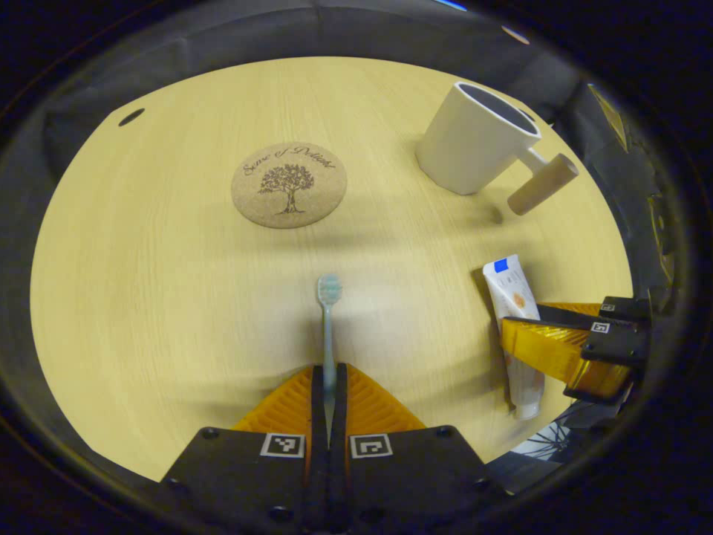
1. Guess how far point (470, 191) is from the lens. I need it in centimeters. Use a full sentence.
Point (470, 191) appears at a camera distance of 19.6 cm.
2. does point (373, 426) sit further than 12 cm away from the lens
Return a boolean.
false
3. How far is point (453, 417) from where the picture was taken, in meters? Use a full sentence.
Point (453, 417) sits 0.151 m from the camera.
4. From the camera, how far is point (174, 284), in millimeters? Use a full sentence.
In this image, the depth of point (174, 284) is roughly 136 mm.
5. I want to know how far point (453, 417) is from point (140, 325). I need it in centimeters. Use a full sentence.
The direct distance between point (453, 417) and point (140, 325) works out to 26.9 cm.
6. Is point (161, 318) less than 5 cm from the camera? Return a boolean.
false
